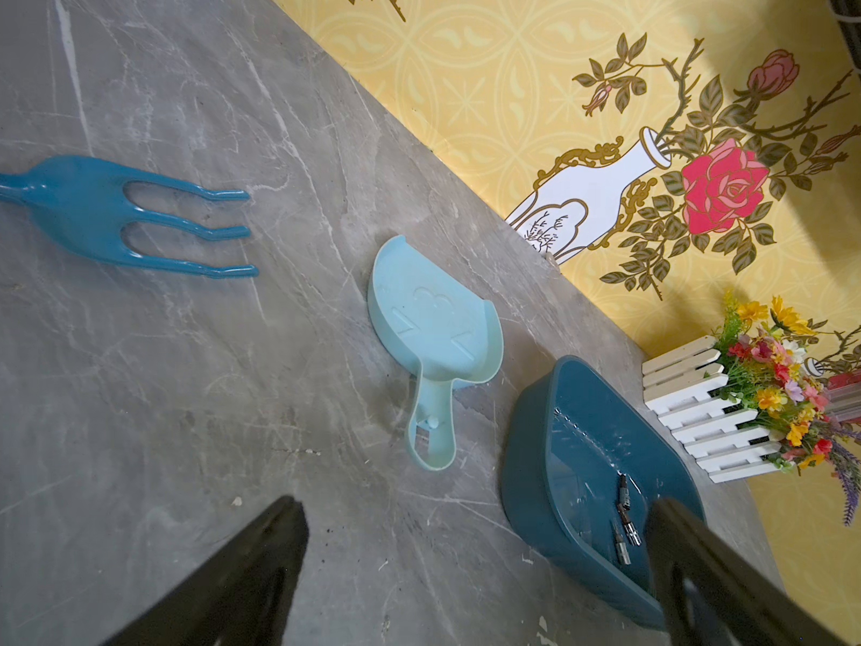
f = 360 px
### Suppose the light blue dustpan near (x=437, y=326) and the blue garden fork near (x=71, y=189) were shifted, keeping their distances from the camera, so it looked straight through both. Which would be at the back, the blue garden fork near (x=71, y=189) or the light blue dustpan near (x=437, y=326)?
The light blue dustpan

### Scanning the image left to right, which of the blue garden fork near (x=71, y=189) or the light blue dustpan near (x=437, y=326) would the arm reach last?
The light blue dustpan

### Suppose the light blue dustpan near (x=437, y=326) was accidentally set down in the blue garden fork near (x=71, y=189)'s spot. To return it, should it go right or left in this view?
Right

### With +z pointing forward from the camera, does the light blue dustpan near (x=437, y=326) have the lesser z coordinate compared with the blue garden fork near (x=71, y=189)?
No

